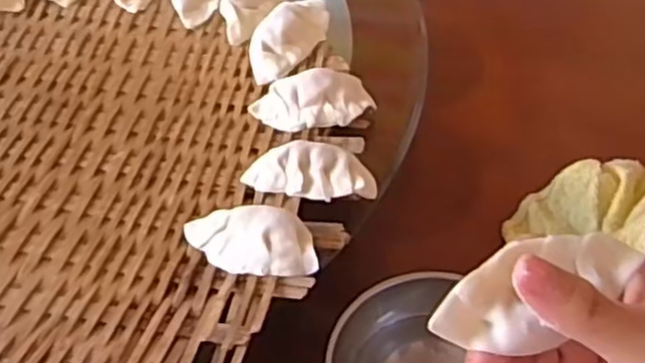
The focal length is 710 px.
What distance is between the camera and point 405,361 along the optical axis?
35.8 cm

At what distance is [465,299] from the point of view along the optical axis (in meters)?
0.255

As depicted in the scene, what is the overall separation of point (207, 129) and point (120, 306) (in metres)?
0.149

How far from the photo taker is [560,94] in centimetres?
55.1

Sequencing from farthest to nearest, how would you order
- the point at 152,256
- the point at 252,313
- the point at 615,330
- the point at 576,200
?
1. the point at 576,200
2. the point at 152,256
3. the point at 252,313
4. the point at 615,330

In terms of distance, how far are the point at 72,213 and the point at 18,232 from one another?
3.1 centimetres

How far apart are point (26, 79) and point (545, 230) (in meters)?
0.370

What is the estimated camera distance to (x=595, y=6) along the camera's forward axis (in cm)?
61.2

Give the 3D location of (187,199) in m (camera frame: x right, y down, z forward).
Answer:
(-0.079, 0.011, 0.413)

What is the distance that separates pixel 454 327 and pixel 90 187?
253 mm

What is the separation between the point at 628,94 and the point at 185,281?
38.0cm

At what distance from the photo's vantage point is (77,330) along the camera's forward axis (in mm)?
335

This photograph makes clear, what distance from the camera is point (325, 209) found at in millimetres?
405

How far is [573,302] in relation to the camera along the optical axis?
0.755 feet

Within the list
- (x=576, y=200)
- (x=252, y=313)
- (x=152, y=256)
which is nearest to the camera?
(x=252, y=313)

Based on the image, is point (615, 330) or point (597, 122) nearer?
point (615, 330)

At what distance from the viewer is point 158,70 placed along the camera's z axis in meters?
0.501

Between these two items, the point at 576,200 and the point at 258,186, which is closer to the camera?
the point at 258,186

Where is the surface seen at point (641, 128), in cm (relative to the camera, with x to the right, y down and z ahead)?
(23.3, -3.9, 53.1)

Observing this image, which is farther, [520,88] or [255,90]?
[520,88]

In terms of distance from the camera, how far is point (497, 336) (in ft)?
0.838

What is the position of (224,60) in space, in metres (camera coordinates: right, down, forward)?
(-0.070, -0.086, 0.504)
